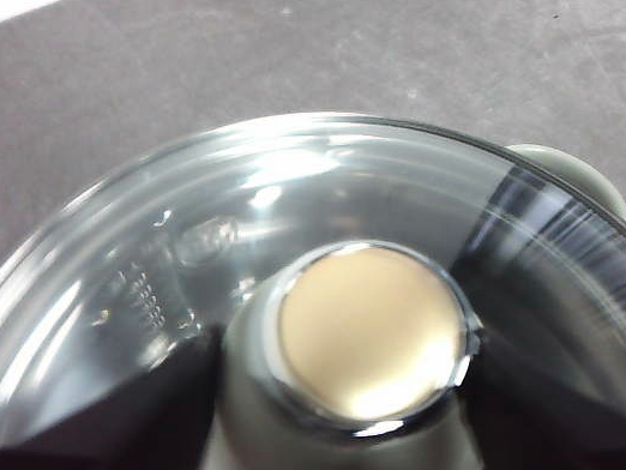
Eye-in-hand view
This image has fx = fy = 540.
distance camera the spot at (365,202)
22.4 centimeters
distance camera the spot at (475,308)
22.0 centimeters
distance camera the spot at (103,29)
48.6 centimeters
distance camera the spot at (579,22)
50.7 centimeters
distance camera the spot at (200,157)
22.1 centimeters
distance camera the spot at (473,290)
21.9 centimeters
